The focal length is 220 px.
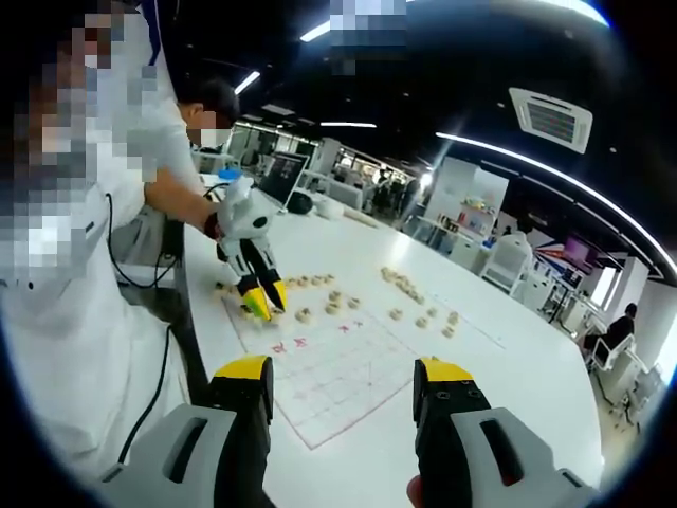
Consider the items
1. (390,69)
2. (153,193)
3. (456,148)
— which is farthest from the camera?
(456,148)

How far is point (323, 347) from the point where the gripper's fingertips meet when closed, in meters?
0.20

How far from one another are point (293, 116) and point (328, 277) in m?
5.67

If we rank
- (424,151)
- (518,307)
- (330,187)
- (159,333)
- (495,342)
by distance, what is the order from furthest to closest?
(424,151) > (330,187) > (518,307) > (495,342) > (159,333)

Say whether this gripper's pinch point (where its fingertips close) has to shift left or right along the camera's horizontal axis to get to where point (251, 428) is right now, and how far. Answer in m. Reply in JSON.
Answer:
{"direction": "left", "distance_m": 0.042}

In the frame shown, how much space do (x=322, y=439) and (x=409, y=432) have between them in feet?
0.36

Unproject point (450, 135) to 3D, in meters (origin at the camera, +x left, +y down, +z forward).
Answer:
(-2.093, -2.375, 3.500)

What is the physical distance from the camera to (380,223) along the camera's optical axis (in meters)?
1.47

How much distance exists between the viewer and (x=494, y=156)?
11.860ft

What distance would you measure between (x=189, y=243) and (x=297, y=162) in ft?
1.94

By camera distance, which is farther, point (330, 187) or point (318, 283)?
point (330, 187)

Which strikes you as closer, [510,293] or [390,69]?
[510,293]

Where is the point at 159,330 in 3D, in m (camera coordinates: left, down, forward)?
(0.302, 0.119, 0.264)

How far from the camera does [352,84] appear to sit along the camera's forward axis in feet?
9.57

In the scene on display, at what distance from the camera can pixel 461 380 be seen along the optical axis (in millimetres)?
76

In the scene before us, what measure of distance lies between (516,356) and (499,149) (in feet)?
13.43

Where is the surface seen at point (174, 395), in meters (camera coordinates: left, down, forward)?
(0.217, 0.177, 0.187)

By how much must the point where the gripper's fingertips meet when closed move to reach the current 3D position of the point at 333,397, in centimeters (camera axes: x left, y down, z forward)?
(2.1, 11.2, 10.6)

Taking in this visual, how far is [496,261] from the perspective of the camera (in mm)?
2199

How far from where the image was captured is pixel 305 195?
1005 millimetres

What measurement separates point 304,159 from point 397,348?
2.585 ft

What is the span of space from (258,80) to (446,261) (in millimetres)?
4701

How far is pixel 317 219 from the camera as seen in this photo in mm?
1035

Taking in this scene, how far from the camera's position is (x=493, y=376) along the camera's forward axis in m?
0.33

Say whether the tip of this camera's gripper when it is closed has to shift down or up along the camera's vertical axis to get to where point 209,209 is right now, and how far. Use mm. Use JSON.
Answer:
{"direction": "up", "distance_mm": 140}

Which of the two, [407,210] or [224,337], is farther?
[407,210]

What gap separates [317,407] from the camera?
214 millimetres
